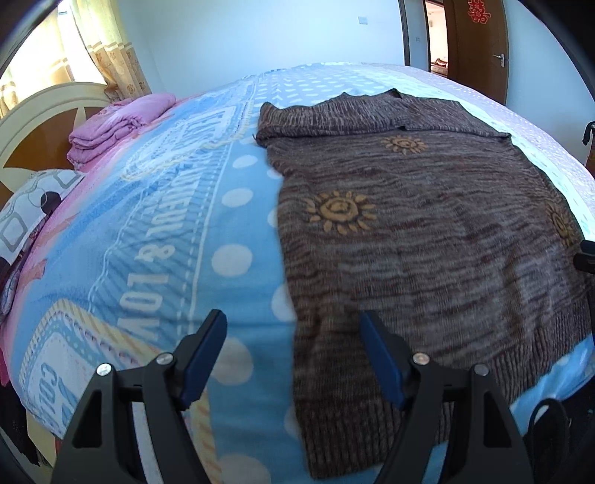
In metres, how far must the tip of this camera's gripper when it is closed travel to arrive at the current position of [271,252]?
0.046

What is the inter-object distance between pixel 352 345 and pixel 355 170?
16.0cm

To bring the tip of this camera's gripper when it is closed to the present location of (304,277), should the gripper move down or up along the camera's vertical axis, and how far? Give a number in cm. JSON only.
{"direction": "up", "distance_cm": 2.0}

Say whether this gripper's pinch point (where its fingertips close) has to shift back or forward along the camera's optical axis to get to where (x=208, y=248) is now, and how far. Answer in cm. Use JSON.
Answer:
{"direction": "forward", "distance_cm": 3.9}

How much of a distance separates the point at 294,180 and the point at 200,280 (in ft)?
0.382

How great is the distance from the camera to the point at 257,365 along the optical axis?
11.5 centimetres

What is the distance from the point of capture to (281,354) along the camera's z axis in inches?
4.57

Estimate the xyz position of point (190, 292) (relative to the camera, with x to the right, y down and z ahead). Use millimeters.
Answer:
(-71, 28, 148)

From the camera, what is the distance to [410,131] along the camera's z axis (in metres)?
0.246

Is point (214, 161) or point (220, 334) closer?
point (220, 334)

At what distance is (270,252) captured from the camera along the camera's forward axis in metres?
0.158

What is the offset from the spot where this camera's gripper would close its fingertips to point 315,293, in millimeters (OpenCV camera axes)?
(15, -11, 0)

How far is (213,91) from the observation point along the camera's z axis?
0.865m

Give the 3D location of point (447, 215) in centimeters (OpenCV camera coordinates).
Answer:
(12.6, -3.0, 14.8)

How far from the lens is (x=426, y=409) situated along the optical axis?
1.78 inches

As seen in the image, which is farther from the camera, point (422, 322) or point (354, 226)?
point (354, 226)

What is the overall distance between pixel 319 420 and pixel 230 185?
0.216 meters

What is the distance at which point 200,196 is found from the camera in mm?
221

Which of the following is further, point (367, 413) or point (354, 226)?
point (354, 226)

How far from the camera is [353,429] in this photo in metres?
0.086

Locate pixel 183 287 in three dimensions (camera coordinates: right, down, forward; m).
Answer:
(-0.078, 0.025, 0.151)

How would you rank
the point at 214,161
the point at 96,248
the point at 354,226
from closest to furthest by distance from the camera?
1. the point at 354,226
2. the point at 96,248
3. the point at 214,161

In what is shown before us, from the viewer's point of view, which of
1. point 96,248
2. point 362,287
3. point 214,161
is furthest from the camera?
point 214,161

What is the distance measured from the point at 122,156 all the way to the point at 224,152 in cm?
42.6

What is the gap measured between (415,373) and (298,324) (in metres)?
0.071

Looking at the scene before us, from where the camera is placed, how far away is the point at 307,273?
139 millimetres

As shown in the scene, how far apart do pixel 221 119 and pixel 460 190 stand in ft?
1.503
